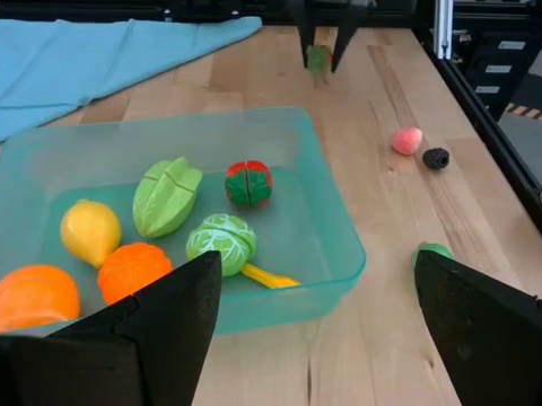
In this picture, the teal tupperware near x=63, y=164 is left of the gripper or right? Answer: The side of the gripper that the teal tupperware near x=63, y=164 is on is the left.
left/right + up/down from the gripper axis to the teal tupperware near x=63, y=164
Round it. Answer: The sideways and vertical offset from the gripper's axis to the teal tupperware near x=63, y=164 is 21 centimeters left and 2 centimeters down.
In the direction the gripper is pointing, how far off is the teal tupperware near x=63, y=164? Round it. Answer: Projected onto the approach axis, the distance from the fingertips to the teal tupperware near x=63, y=164 comes to 23 centimeters.
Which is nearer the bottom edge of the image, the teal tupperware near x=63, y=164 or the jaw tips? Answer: The jaw tips are nearer the bottom of the image than the teal tupperware near x=63, y=164.
